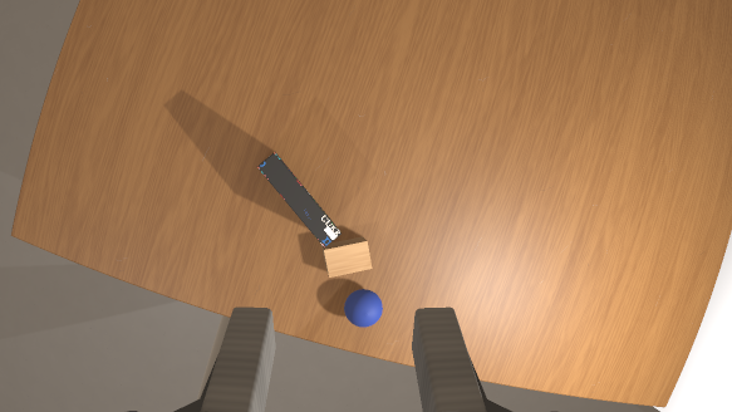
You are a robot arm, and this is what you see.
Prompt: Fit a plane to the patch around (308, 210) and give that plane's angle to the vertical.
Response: 90°

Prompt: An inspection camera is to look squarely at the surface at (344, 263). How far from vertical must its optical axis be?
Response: 0°

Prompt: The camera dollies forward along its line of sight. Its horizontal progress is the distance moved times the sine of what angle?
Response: 12°

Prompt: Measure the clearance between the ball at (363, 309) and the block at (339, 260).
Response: 2.3 cm

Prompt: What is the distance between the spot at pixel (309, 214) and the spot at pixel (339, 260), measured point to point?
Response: 8.5 cm

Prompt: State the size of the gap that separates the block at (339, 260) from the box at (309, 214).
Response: 1.3 cm

